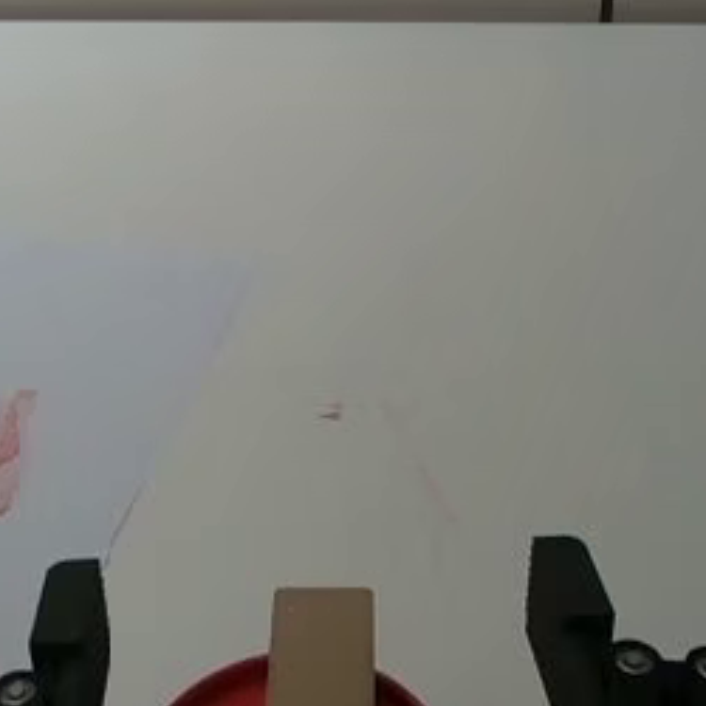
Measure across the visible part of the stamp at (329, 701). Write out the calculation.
Physical span ≈ 1.4 cm
Edge pixels: (266, 701), (374, 701)
Span in the image = 374 - 266 = 108 px
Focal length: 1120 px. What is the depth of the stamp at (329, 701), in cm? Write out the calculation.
Distance from the camera = focal length · physical span / span in the image = 1120 · 1.4 / 108 = 14.5 cm
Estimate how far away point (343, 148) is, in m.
0.384
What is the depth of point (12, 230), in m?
0.368
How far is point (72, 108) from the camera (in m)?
0.417
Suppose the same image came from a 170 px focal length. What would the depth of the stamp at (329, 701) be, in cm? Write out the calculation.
Distance from the camera = focal length · physical span / span in the image = 170 · 1.4 / 108 = 2.2 cm
